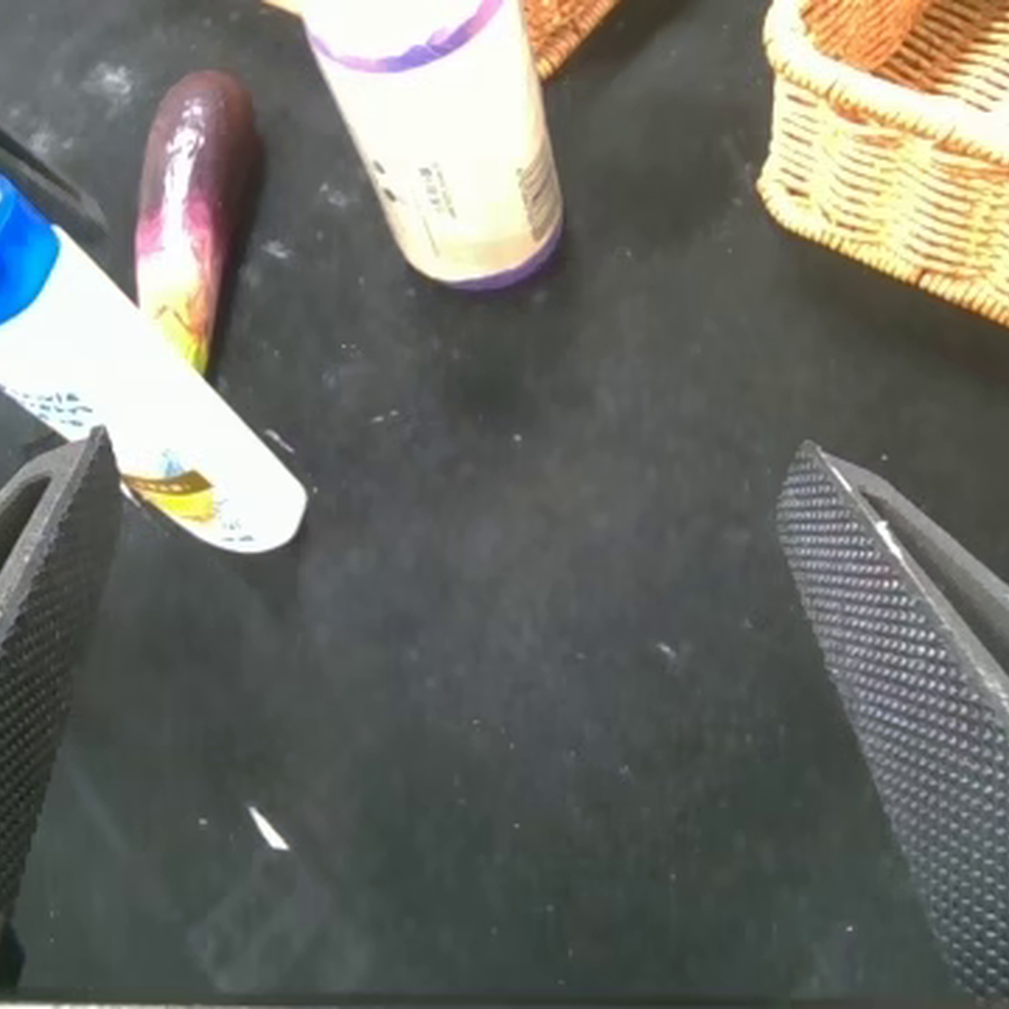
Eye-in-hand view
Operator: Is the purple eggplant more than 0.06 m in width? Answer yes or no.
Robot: no
